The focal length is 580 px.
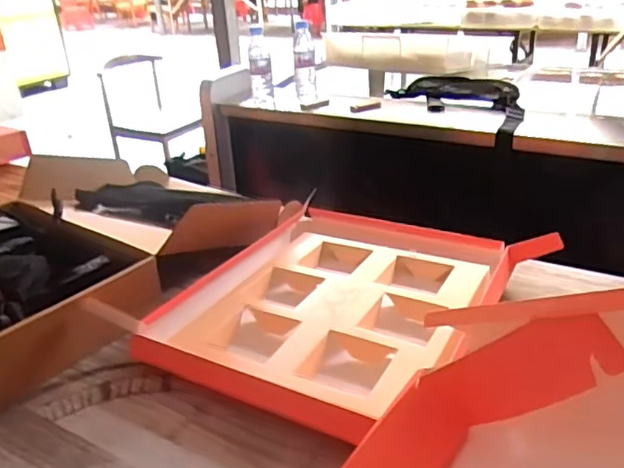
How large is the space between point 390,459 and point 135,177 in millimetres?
856

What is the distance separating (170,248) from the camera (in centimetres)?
76.5

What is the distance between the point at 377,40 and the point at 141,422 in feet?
4.374

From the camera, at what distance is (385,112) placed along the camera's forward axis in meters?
1.351

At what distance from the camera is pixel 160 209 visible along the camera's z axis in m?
1.049

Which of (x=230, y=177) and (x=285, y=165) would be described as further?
(x=285, y=165)

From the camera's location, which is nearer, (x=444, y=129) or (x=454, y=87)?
(x=444, y=129)

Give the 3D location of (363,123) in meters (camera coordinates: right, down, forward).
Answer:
(0.121, -0.259, 1.356)

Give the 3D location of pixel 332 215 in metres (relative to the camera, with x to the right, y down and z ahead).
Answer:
(0.036, -0.032, 1.034)

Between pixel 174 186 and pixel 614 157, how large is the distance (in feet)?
2.849

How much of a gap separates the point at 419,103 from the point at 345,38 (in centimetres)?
40.6

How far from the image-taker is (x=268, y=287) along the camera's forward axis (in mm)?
821

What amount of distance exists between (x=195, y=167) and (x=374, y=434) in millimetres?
1466

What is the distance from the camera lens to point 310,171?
101.61 inches

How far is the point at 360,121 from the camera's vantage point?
4.437ft

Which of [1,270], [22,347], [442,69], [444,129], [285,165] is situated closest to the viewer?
[22,347]

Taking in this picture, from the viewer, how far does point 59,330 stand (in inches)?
26.30

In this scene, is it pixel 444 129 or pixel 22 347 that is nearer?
pixel 22 347

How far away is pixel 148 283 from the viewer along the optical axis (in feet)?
2.538

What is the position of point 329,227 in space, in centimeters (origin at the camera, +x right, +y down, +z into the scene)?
(3.0, -1.2, 101.2)

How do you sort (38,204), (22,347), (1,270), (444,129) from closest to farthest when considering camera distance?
1. (22,347)
2. (1,270)
3. (38,204)
4. (444,129)

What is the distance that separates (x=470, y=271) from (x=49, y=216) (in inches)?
25.16

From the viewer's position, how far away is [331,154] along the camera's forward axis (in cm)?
242.7
